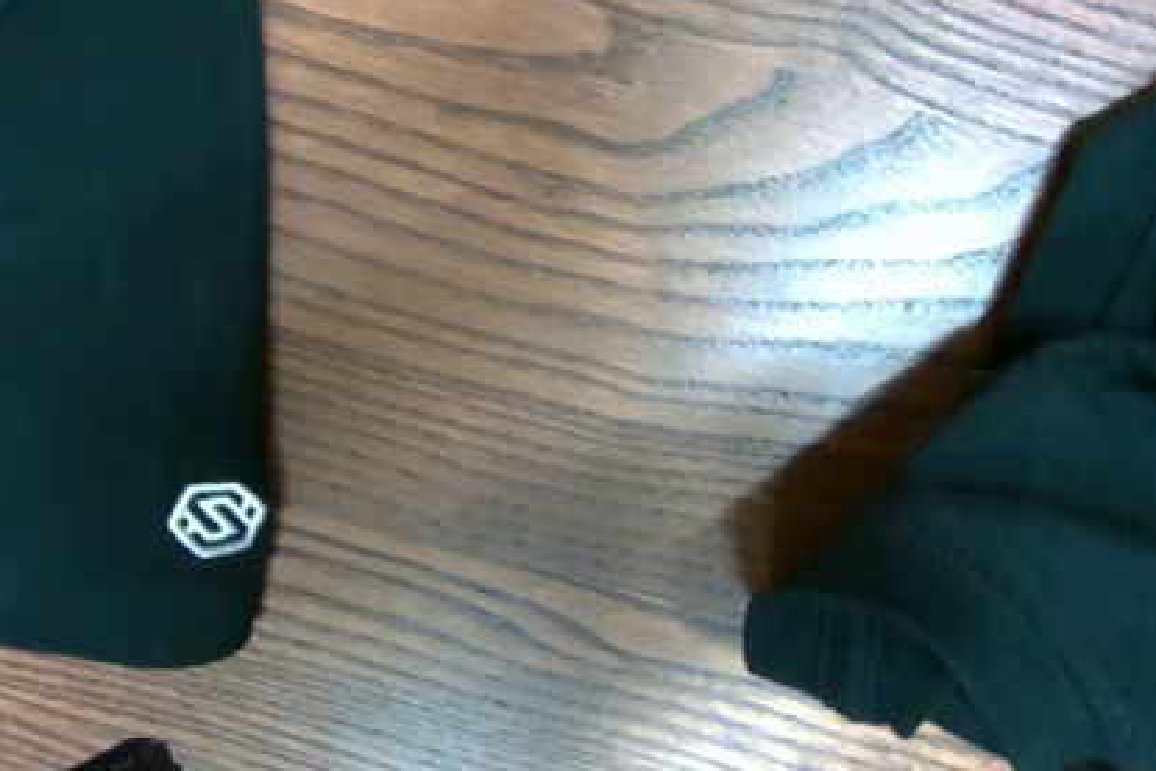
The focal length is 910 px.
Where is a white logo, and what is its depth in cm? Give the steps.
Pixel: (218, 513)
Edges: (180, 501), (255, 538)
Size in pixels = √((255 - 180)² + (538 - 501)²) = 84 px
True size ≈ 1.8 cm
Depth = focal length × true size / size in pixels = 910 × 1.8 / 84 = 19.5 cm
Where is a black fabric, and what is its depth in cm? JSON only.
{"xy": [90, 65], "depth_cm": 18.7}
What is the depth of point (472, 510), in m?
0.210
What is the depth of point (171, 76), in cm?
18.7
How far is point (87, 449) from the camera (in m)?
0.201
